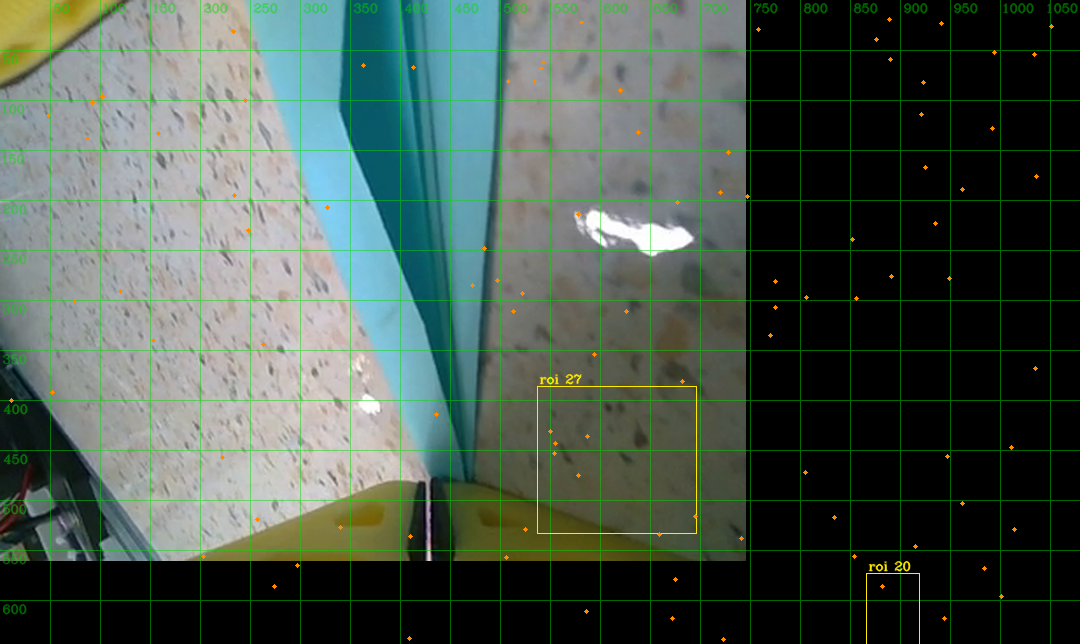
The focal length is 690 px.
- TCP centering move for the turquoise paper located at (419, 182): Left: 0.2 centimeters; up: 4.6 centimeters.
